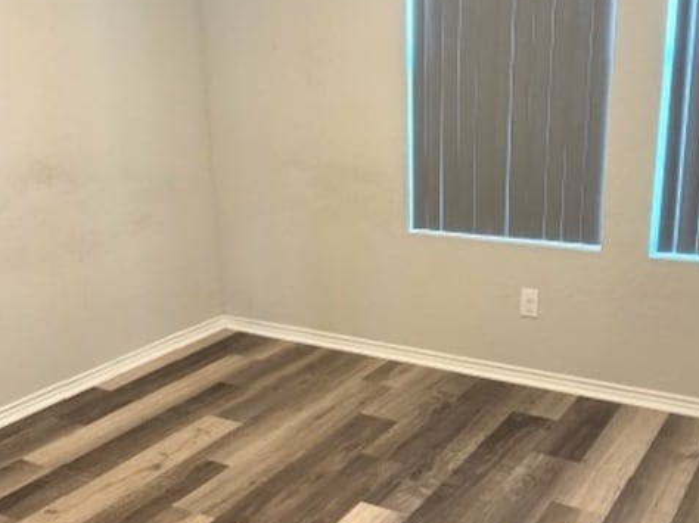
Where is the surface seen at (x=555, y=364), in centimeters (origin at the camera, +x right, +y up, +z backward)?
(82, -41, -320)

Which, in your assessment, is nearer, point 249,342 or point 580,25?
point 580,25

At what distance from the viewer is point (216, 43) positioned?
3.68 meters

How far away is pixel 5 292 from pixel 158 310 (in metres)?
0.78

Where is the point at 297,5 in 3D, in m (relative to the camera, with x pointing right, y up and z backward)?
(-0.22, 1.06, -3.43)

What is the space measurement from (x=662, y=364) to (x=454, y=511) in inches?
43.3

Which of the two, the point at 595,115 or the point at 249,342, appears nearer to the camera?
the point at 595,115

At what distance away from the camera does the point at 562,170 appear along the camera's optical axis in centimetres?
303

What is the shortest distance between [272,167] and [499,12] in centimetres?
123

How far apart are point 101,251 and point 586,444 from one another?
203 centimetres

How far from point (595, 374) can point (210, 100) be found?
208cm

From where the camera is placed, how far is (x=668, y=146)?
2.82 meters

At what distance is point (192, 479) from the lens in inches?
103

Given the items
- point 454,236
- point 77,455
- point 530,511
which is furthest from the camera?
point 454,236

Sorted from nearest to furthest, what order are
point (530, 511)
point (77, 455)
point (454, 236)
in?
point (530, 511) < point (77, 455) < point (454, 236)

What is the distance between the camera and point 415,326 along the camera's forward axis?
3503 millimetres

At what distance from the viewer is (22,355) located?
3.10 meters

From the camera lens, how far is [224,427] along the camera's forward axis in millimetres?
2966

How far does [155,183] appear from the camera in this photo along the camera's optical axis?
358 centimetres

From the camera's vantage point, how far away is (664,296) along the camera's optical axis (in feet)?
9.58

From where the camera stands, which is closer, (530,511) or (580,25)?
(530,511)

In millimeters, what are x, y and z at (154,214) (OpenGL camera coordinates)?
(-849, 204, -3592)

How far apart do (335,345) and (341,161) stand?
2.76 ft
